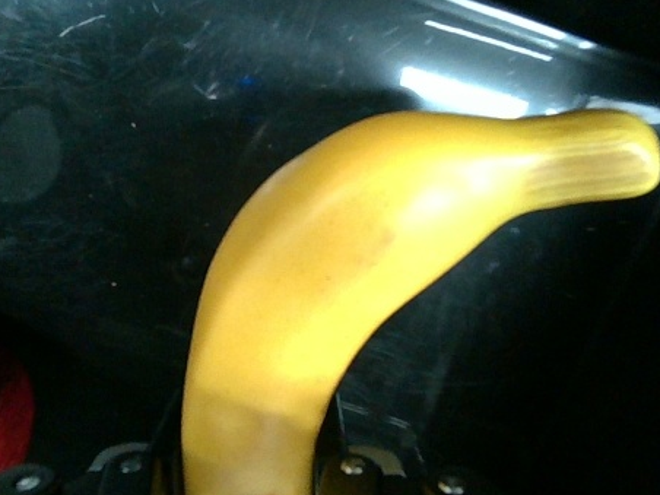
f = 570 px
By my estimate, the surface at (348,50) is 17.4 centimetres from the camera.
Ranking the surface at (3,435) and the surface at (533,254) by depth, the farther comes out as the surface at (533,254).
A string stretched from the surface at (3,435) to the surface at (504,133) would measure 16.7 centimetres.
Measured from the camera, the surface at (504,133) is 11.2 centimetres away.
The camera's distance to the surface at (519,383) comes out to 21.8 centimetres.
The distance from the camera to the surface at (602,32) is 17.8 centimetres.
